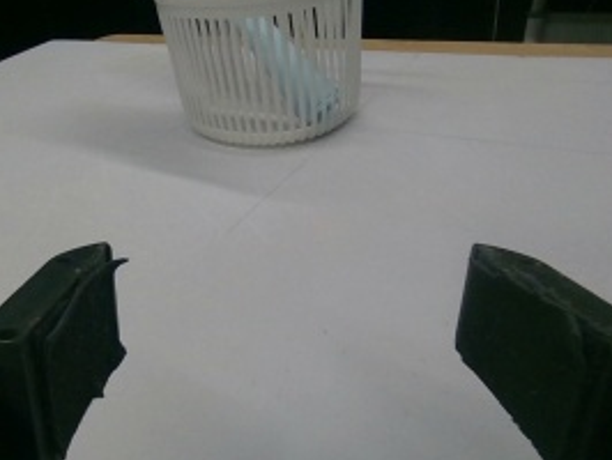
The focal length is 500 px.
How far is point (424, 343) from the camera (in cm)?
18.1
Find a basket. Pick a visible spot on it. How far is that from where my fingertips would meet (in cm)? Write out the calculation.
Where the fingertips would meet: pixel (287, 291), depth ≈ 11.2 cm
Basket: pixel (263, 42), depth ≈ 28.4 cm
Ahead = object depth − fingertip depth = 28.4 − 11.2 = 17.2 cm
Right of the fingertips ≈ 0.0 cm
Down from the fingertips ≈ -13.1 cm
Distance = √(ahead² + right² + down²) = √(17.2² + 0.0² + (-13.1)²) = 21.6 cm
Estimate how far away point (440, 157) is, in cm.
28.2
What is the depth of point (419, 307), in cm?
19.5
